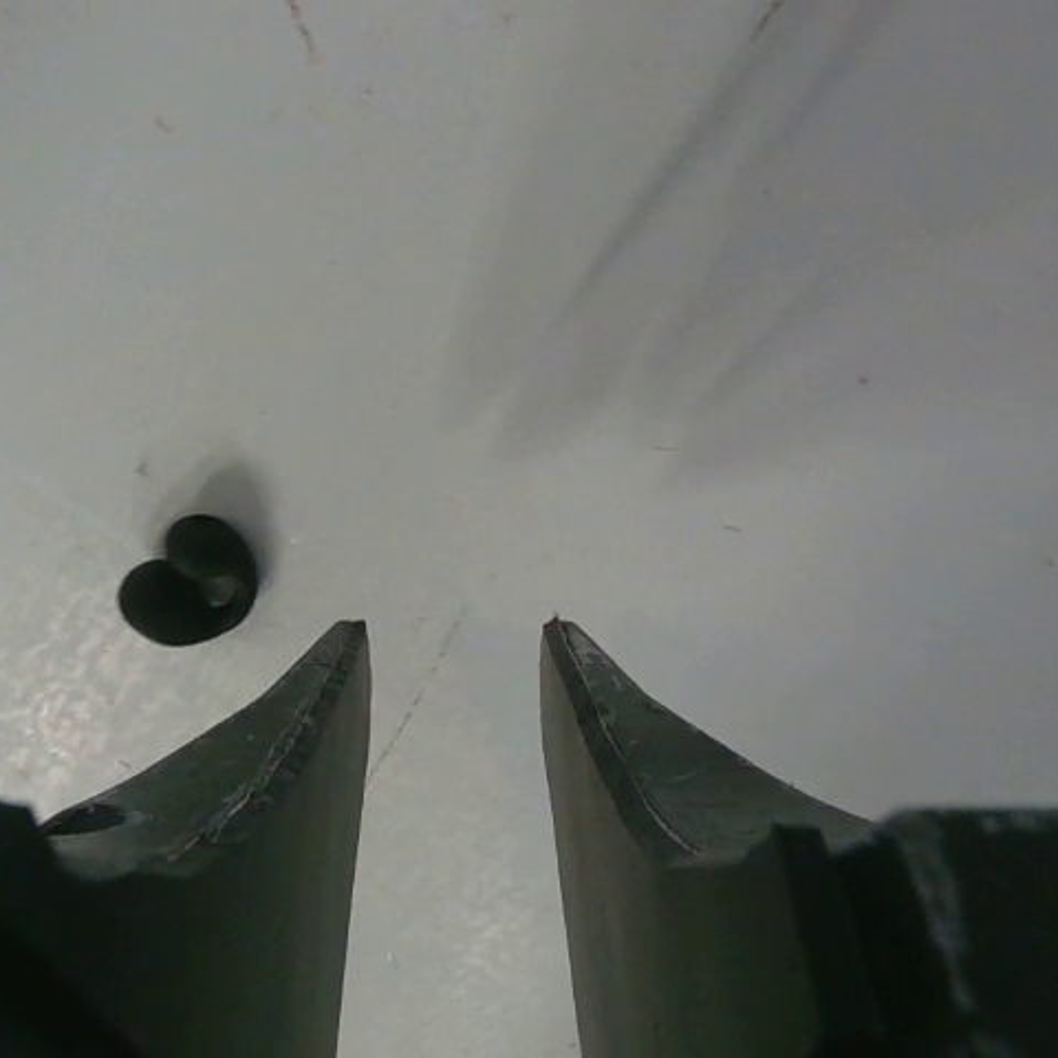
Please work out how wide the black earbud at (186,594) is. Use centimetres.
1.8
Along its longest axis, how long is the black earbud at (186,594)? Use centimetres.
2.7
